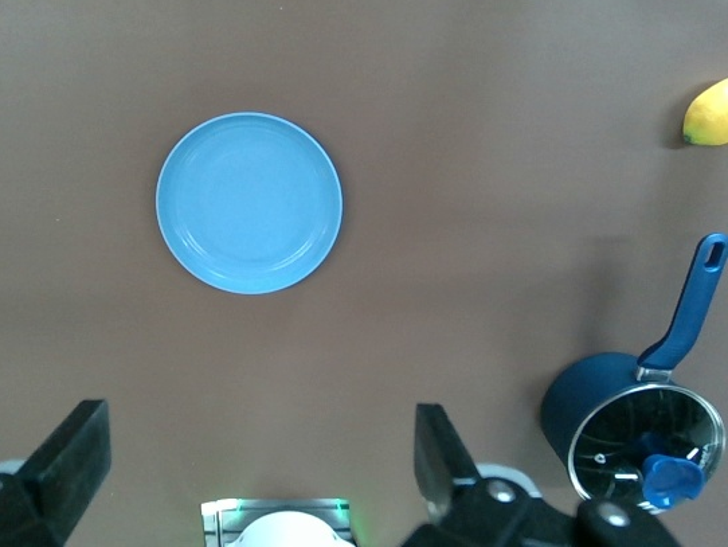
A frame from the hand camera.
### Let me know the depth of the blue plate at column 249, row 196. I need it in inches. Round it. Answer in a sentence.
The distance from the camera to the blue plate at column 249, row 196 is 22 inches.

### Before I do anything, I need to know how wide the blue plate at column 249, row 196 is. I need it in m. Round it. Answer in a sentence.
The span of the blue plate at column 249, row 196 from edge to edge is 0.20 metres.

